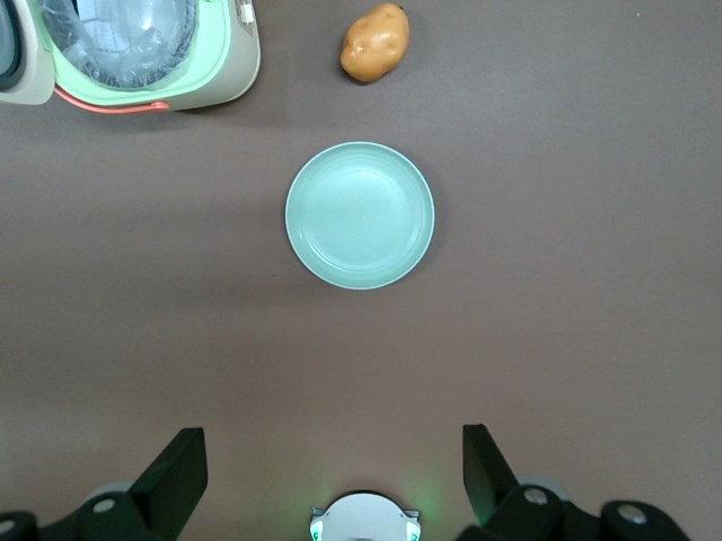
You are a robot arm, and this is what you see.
What's the pale green plate's width? Answer: 20.2 cm
Distance of the cooker @ [148, 58] relative to the brown potato @ [375, 43]? Answer: 24.1 cm
Nearer to camera: the pale green plate, or the brown potato? Answer: The brown potato
Camera distance of the cooker? Answer: 39.3 cm
